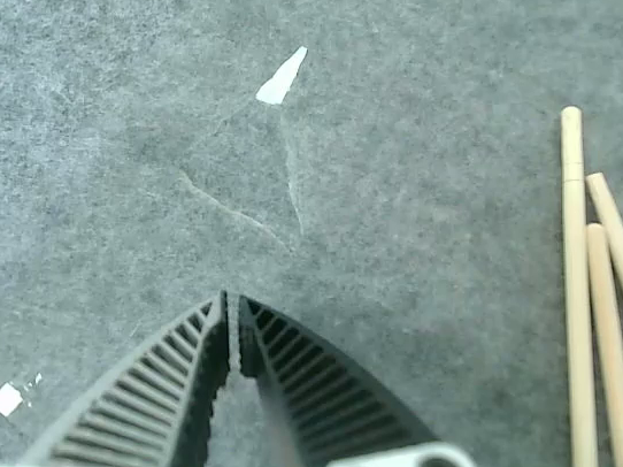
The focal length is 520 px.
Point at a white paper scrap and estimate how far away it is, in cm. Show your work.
Location: (281, 77)
Opposite edges: (264, 103), (308, 49)
Size in pixels = √((308 - 264)² + (103 - 49)²) = 70 px
True size ≈ 2.5 cm
Depth = focal length · true size / size in pixels = 520 · 2.5 / 70 = 18.6 cm
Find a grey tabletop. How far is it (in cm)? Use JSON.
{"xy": [63, 157], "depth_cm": 17.4}
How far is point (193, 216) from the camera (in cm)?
16.6
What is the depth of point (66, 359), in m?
0.154
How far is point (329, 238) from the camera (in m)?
0.163
